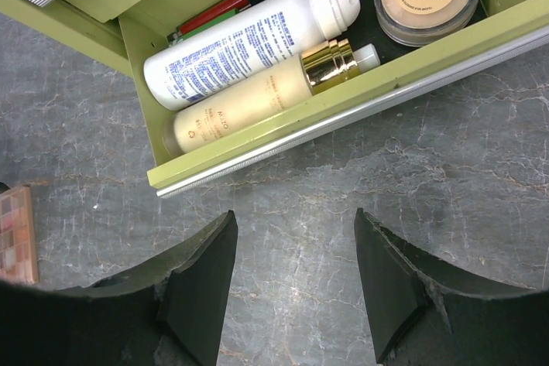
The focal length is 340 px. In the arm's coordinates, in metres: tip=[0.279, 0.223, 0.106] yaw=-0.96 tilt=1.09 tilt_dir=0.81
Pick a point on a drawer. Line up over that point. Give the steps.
Drawer: at (518, 27)
Going straight down, the gripper lands at: (344, 225)
Error right in the image ≈ 0.100 m
Error up in the image ≈ 0.089 m
Image right, in the arm's axes = (cos(yaw), sin(yaw)) = (cos(-0.96), sin(-0.96)) = (0.574, -0.819)
Image up, in the arm's axes = (-sin(yaw), cos(yaw)) = (0.819, 0.574)
Move = error right × image right + error up × image up = 0.100 × (0.574, -0.819) + 0.089 × (0.819, 0.574) = (0.130, -0.031) m
New position = tip + move = (0.279, 0.223) + (0.130, -0.031) = (0.409, 0.192) m
Length of the move = √(0.130² + (-0.031)²) = 0.134 m
Lined up before moving (within 0.02 m)? 0.134 ≥ 0.02, so no
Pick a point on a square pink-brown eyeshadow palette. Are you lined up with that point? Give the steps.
Square pink-brown eyeshadow palette: at (2, 217)
Going straight down, the gripper lands at: (344, 225)
Error right in the image ≈ -0.390 m
Error up in the image ≈ 0.012 m
Image right, in the arm's axes = (cos(yaw), sin(yaw)) = (cos(-0.96), sin(-0.96)) = (0.574, -0.819)
Image up, in the arm's axes = (-sin(yaw), cos(yaw)) = (0.819, 0.574)
Move = error right × image right + error up × image up = -0.390 × (0.574, -0.819) + 0.012 × (0.819, 0.574) = (-0.214, 0.326) m
New position = tip + move = (0.279, 0.223) + (-0.214, 0.326) = (0.065, 0.549) m
Length of the move = √((-0.214)² + 0.326²) = 0.390 m
Lined up (within 0.02 m)? 0.390 ≥ 0.02, so no
